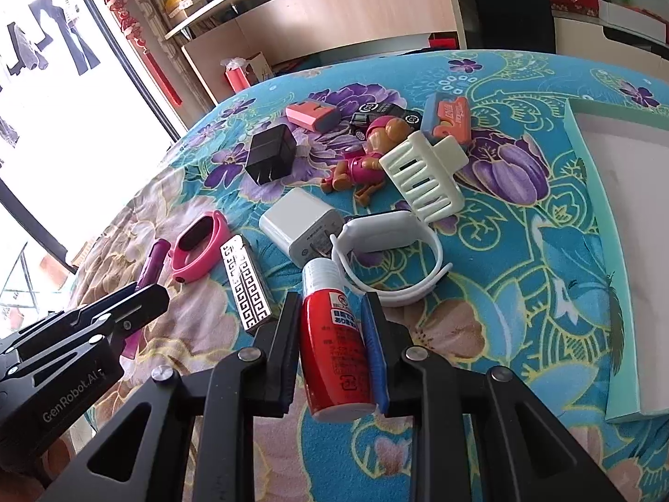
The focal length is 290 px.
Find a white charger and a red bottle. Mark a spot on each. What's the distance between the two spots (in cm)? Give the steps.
White charger: pixel (300, 223), depth ≈ 17.2 cm
Red bottle: pixel (331, 345), depth ≈ 8.9 cm
Gap across the image ≈ 4.5 cm
Depth gap = 17.2 - 8.9 = 8.3 cm
Straight-line distance = √(gap across the image² + depth gap²) = √(4.5² + 8.3²) = 9.4 cm
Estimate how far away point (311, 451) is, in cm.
10.4
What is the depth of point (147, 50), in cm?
100.9
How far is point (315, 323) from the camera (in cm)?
9.7
